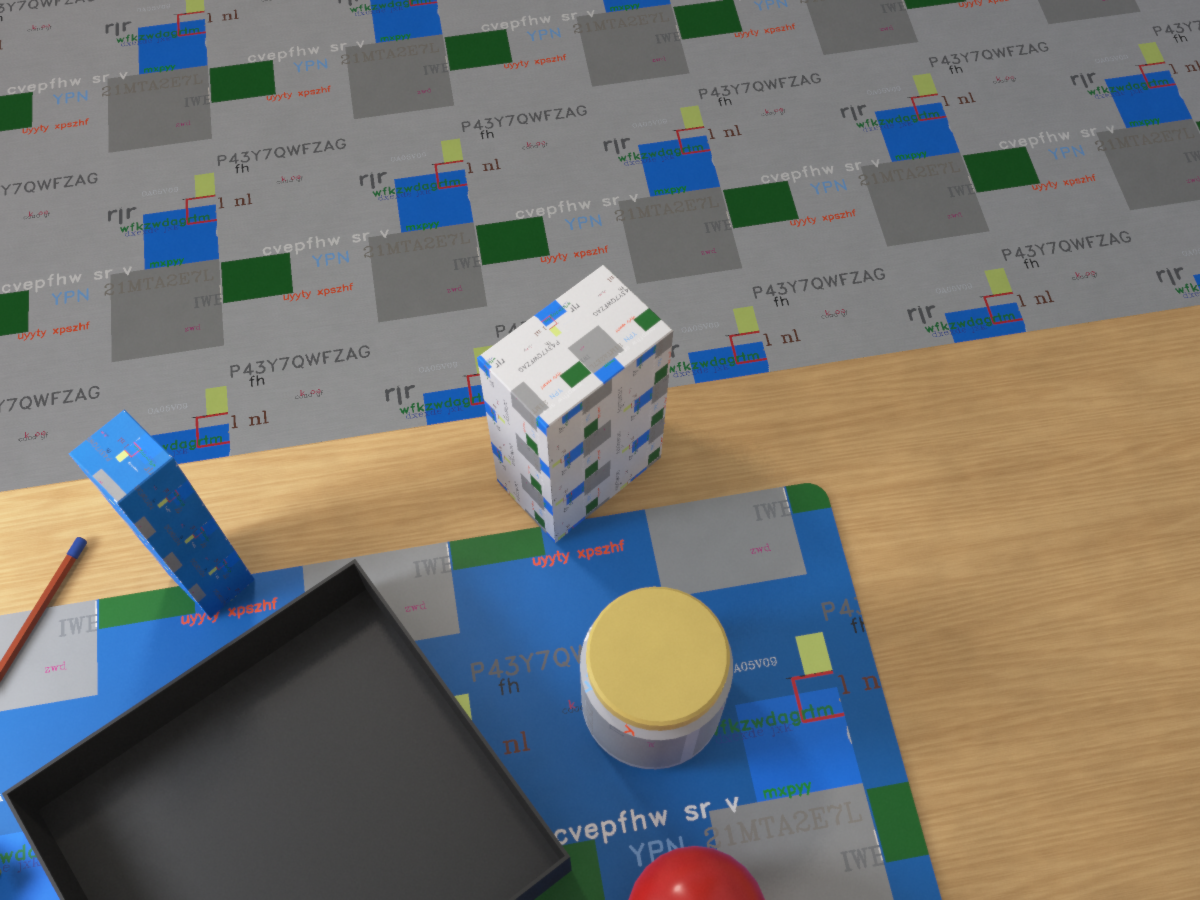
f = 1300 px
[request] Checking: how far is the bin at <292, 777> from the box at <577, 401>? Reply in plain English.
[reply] Roughly 29.6cm in a straight line.
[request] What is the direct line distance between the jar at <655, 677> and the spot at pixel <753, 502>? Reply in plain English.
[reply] Just about 19.5cm.
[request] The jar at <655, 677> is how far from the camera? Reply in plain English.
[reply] It's roughly 72.9cm from the lens.
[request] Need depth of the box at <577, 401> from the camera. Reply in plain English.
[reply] I'd say 72.8cm.
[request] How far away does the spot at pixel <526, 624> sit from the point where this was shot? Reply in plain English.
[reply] Roughly 84.6cm from the viewpoint.
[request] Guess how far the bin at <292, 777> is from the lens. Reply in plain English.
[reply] Approximately 79.9cm.
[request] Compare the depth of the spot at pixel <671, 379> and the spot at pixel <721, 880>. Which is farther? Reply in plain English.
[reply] The spot at pixel <671, 379> is more distant.
